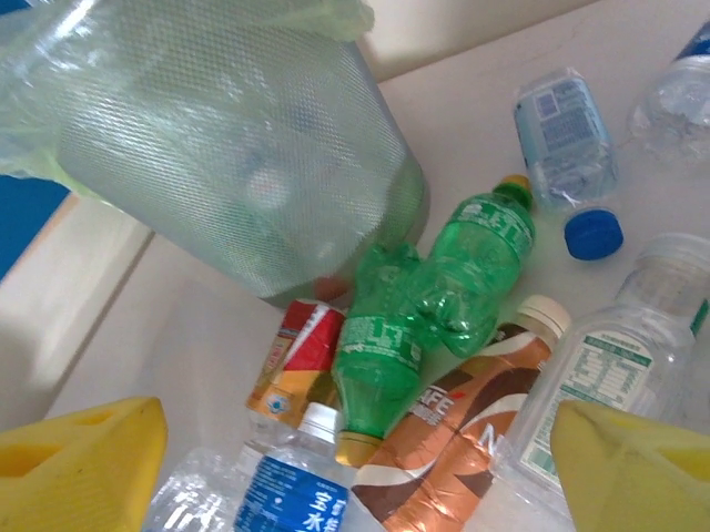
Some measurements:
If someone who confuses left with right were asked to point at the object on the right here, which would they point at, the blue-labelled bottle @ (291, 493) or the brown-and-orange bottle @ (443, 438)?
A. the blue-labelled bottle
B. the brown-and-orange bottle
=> A.
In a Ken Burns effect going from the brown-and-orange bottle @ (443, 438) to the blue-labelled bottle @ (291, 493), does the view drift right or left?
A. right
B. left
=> B.
